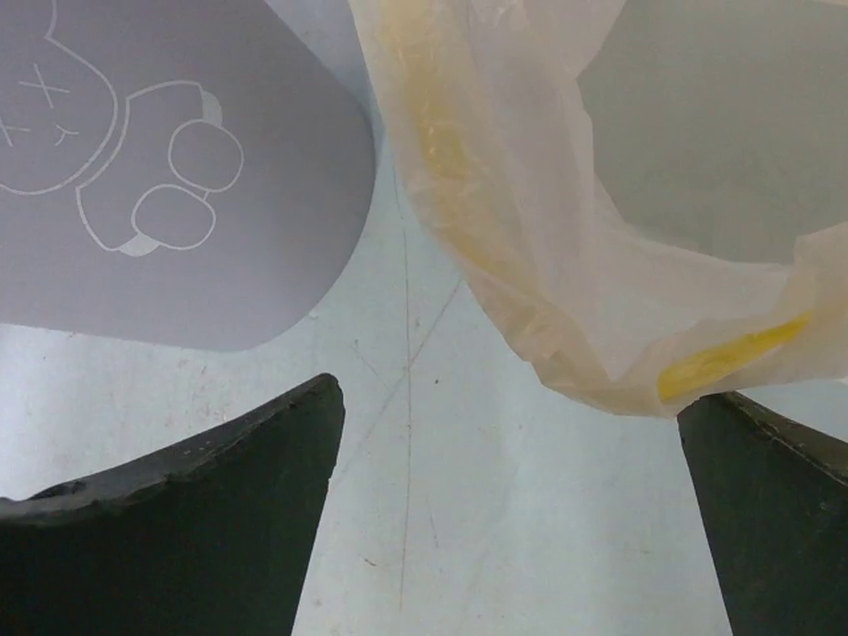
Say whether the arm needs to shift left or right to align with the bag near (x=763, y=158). right
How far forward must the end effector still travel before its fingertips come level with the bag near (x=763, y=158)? 4.8 inches
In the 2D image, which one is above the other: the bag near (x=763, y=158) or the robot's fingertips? the bag near (x=763, y=158)
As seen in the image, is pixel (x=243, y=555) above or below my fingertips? below
